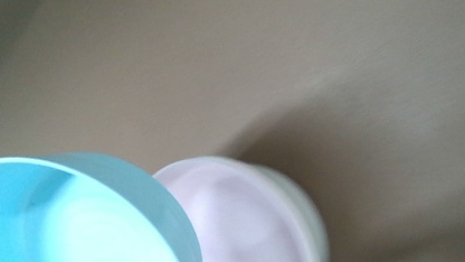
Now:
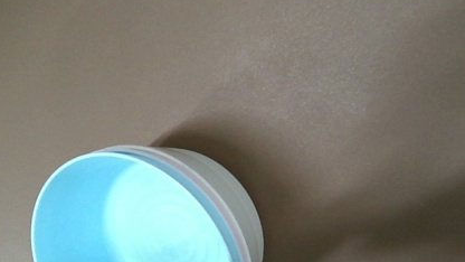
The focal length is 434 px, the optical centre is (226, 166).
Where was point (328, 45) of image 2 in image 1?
[397, 75]
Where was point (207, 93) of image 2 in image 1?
[282, 115]
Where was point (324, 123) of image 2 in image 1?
[391, 146]
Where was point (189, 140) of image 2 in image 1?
[263, 156]
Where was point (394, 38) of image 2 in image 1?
[460, 71]
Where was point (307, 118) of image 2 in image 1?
[375, 140]
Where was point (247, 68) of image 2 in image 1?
[320, 94]
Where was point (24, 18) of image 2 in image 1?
[121, 44]
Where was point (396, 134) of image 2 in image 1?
[460, 159]
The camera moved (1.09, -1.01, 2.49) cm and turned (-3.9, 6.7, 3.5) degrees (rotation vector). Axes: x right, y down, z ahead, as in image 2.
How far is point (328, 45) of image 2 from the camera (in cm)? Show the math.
In image 1: (397, 75)
Lens distortion: small
Without the rotation = (397, 75) rotated by (3.9, -6.7, -3.5) degrees = (337, 39)
Shift in x = 337 − 328 = 9 px, too small to triangulate
Depth ≈ 20.3 cm
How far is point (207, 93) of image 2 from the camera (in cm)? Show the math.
In image 1: (282, 115)
Lens distortion: small
Without the rotation = (282, 115) rotated by (3.9, -6.7, -3.5) degrees = (227, 83)
Shift in x = 227 − 207 = 20 px
Pixels from centre = 227 − 226 = 1 px
Depth = (focal length × move right − pixels from centre × move ahead) ÷ shift = (434 × 1.09 − 1 × 2.49) ÷ 20 = (473.06 − 2.49) ÷ 20 = 470.57 ÷ 20 = 23.5 cm
